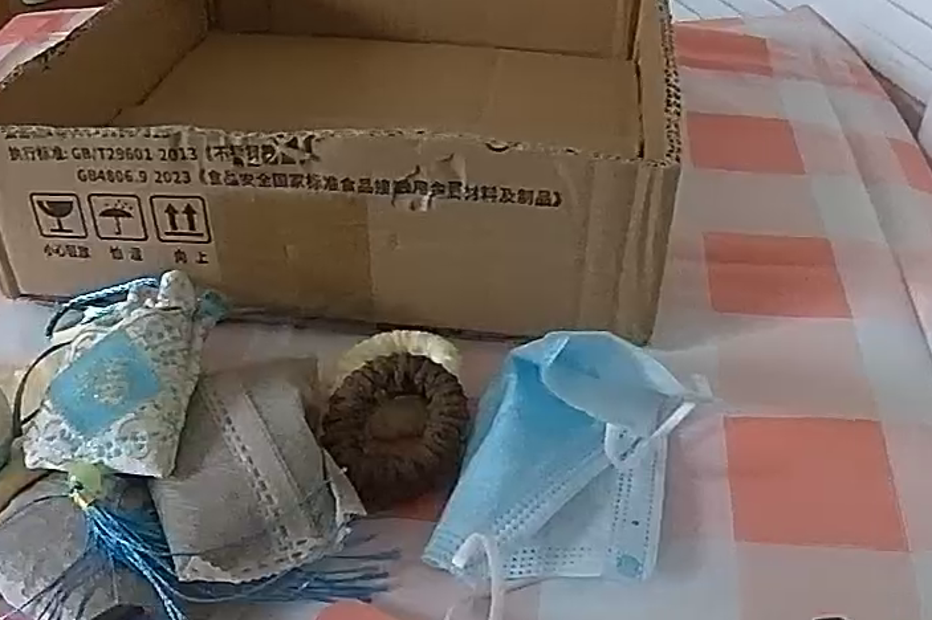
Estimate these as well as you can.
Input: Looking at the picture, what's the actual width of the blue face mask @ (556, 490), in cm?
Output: Approximately 5.9 cm
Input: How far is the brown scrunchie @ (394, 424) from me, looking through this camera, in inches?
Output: Approximately 11.6 in
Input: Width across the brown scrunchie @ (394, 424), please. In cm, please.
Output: Approximately 4.4 cm
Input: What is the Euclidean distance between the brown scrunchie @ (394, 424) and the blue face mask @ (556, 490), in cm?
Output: Approximately 5.3 cm
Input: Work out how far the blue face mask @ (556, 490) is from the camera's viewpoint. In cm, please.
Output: Approximately 27.9 cm
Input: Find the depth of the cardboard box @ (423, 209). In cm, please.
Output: Approximately 31.1 cm
